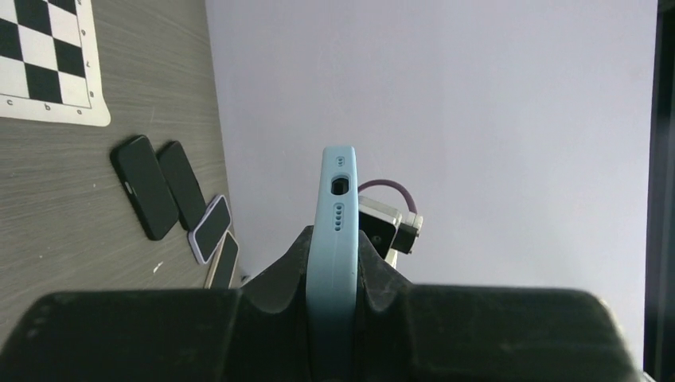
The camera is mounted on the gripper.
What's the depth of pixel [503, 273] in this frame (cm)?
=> About 80.4 centimetres.
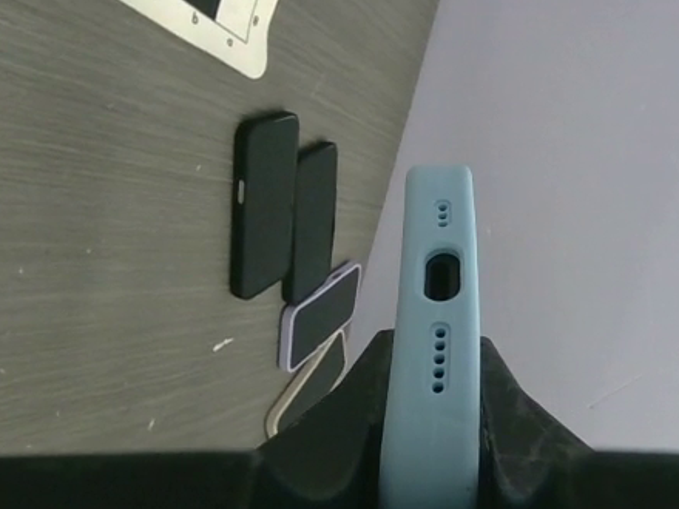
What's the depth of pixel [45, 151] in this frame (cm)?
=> About 37.3 centimetres.
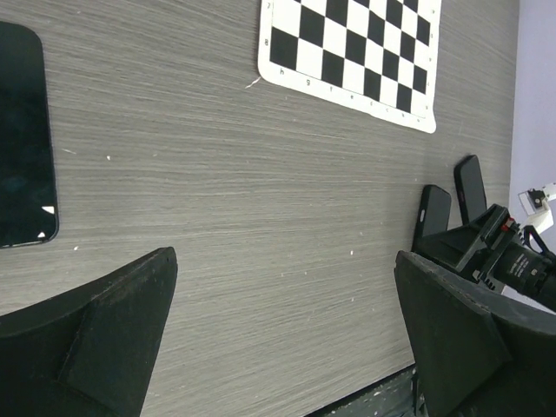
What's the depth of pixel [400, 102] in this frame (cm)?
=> About 52.7 centimetres.
